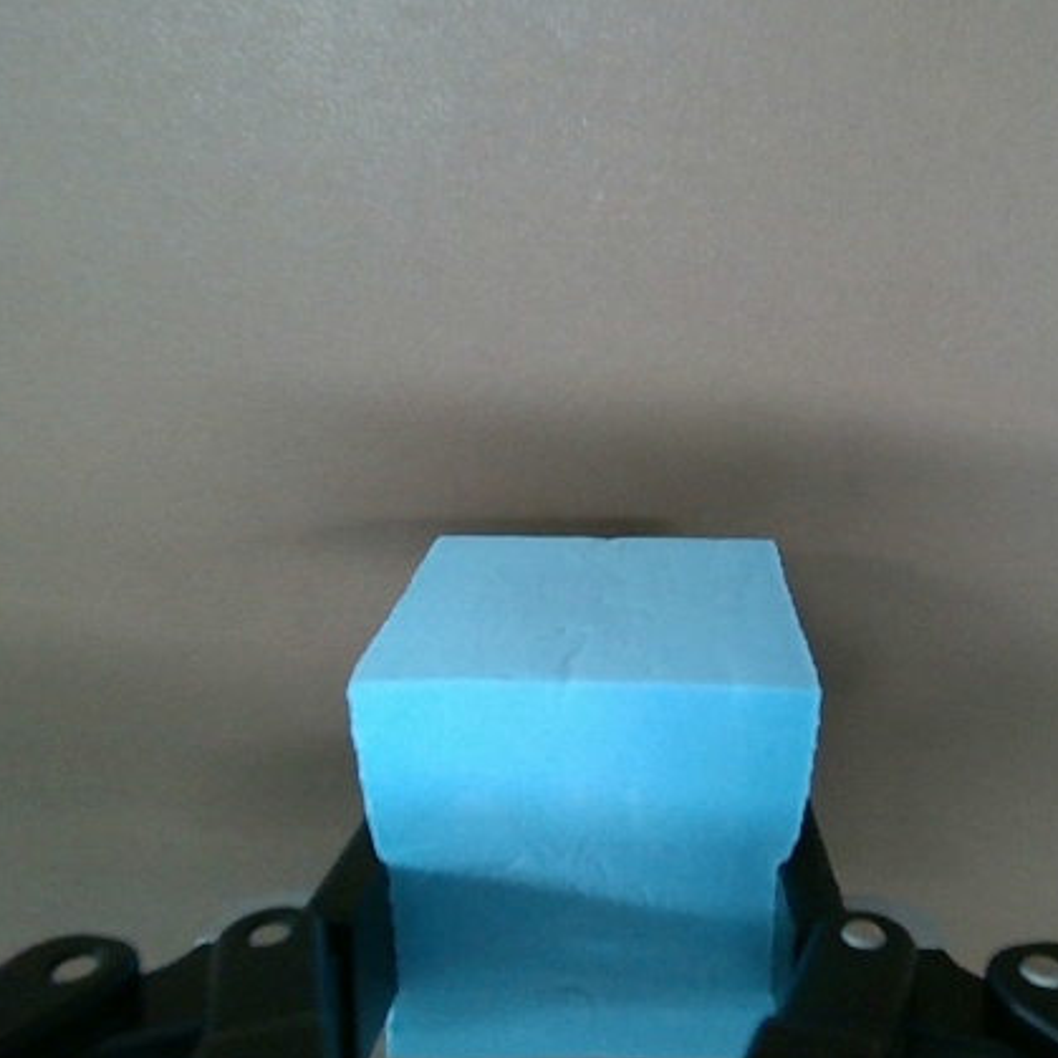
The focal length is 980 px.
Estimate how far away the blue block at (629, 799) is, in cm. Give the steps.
True span ≈ 5.9 cm
Edge pixels: (364, 799), (804, 799)
Span in the image = 804 - 364 = 440 px
Distance from the camera = focal length · true span / span in the image = 980 · 5.9 / 440 = 13.1 cm
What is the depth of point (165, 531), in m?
0.187
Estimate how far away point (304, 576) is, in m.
0.191
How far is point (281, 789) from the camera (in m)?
0.203
